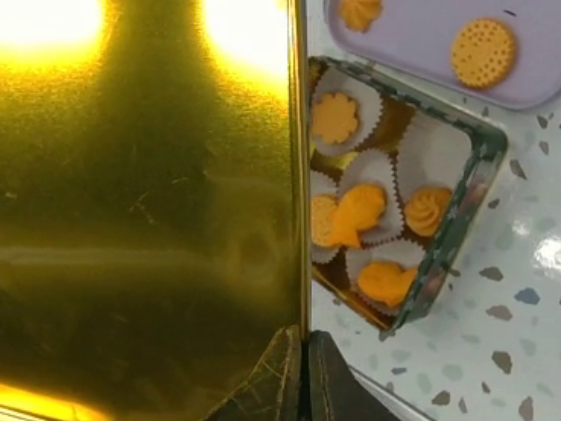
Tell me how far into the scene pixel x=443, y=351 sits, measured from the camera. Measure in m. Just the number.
0.485
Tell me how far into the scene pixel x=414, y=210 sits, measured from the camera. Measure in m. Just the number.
0.455
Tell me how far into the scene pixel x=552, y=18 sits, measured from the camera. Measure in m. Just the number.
0.406
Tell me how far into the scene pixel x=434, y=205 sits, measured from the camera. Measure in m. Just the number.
0.448
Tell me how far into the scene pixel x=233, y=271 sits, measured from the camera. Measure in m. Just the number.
0.167
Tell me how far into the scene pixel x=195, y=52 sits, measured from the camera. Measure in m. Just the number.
0.150
